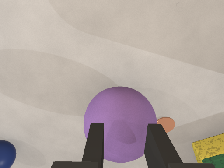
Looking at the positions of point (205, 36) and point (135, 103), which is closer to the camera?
point (135, 103)

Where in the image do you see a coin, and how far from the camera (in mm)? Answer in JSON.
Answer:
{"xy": [167, 123], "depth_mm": 166}

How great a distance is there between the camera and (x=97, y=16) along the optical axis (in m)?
0.119

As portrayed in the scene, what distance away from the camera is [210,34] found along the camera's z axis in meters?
0.123

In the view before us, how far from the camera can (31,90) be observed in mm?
152

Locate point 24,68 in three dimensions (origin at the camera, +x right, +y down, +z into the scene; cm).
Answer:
(-9.2, -1.7, 14.1)

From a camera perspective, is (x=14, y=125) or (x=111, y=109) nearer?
(x=111, y=109)

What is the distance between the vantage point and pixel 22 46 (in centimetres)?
13.2

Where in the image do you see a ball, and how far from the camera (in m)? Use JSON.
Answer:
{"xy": [121, 122], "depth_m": 0.094}

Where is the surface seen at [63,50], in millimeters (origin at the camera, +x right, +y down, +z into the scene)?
(-47, -33, 132)

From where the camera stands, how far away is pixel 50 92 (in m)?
0.153

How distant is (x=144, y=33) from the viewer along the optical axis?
0.124 meters

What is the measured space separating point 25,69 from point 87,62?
0.066 meters

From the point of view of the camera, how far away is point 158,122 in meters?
0.165

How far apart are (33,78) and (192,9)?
16.7 cm

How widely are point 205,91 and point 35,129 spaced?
21.2cm

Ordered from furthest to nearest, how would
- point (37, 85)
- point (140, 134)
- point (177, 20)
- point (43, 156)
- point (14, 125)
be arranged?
point (43, 156) > point (14, 125) > point (37, 85) > point (177, 20) > point (140, 134)

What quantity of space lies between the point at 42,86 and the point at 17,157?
13.5 centimetres

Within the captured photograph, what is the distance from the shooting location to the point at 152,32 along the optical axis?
124 millimetres
